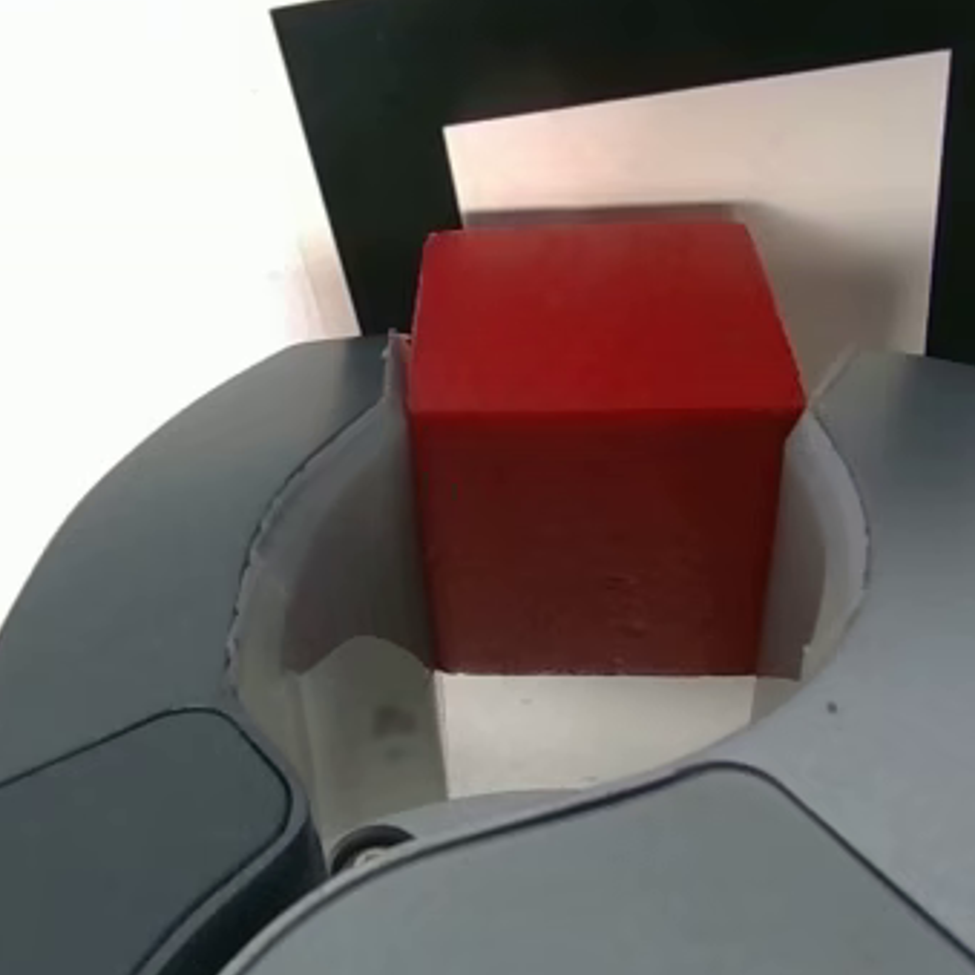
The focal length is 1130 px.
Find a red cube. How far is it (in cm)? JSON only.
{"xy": [605, 381], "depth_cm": 11.0}
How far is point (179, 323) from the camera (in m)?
0.169
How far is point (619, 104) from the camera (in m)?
0.141
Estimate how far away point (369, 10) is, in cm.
13.6
